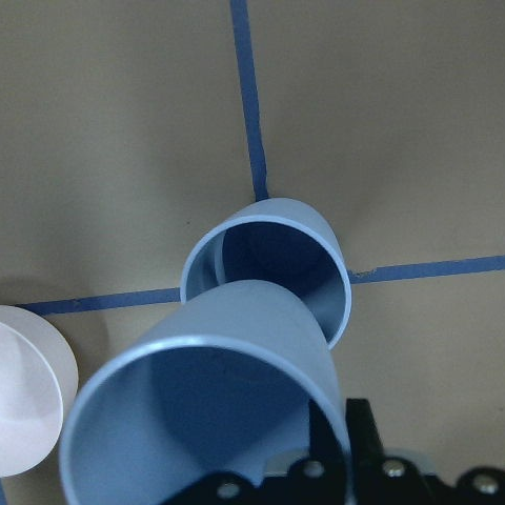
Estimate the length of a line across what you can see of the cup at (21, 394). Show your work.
Real size: about 11.3 cm
Opposite edges: (21, 309), (21, 471)
Size in the image = 471 - 309 = 162 px
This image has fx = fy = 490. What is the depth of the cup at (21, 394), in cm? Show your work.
Depth = focal length * real size / size in the image = 490 * 11.3 / 162 = 34.2 cm
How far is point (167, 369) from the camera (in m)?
0.209
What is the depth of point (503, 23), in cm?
28.9
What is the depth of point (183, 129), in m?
0.313
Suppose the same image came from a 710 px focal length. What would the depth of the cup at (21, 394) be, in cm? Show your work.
Depth = focal length * real size / size in the image = 710 * 11.3 / 162 = 49.5 cm
